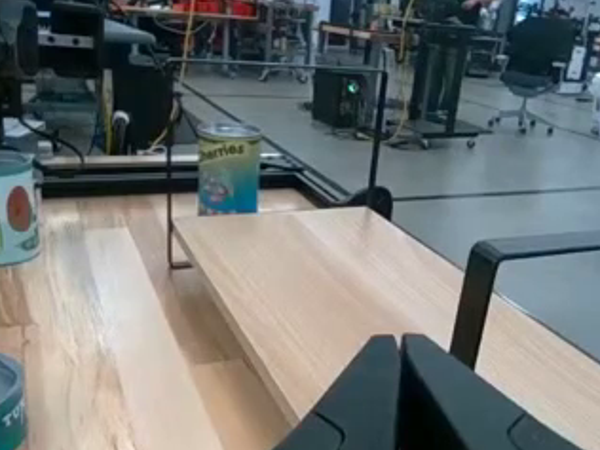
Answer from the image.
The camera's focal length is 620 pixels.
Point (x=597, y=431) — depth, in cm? 32.0 cm
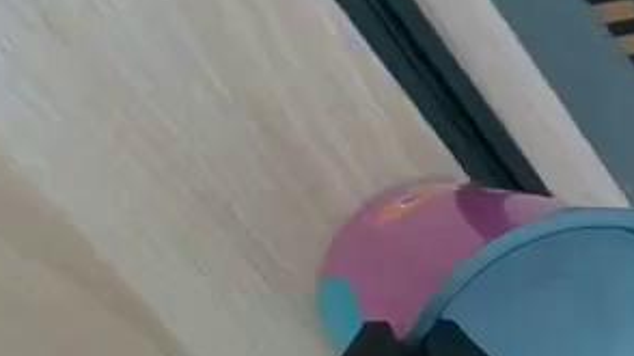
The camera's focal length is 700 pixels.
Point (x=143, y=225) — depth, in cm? 17.5 cm
